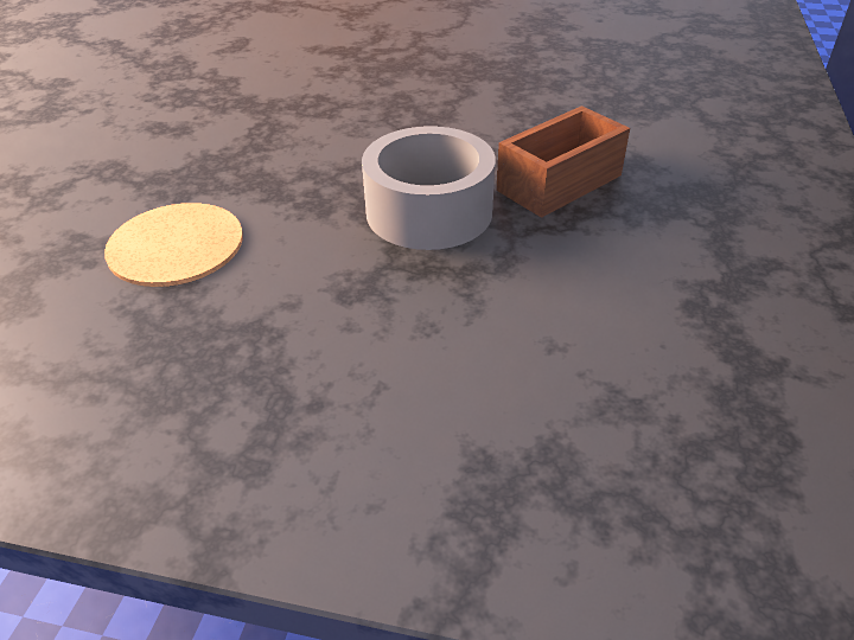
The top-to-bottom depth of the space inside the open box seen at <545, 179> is 37 millimetres.
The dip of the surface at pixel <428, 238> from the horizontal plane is 90 degrees.
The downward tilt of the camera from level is 42 degrees.
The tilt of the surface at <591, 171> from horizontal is 90 degrees.
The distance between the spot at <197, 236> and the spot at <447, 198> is 193 millimetres.
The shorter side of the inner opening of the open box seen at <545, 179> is 38 millimetres.
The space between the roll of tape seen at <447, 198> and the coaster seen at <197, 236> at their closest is 96 millimetres.
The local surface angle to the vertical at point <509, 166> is 0 degrees.
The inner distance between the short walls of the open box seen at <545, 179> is 82 millimetres.
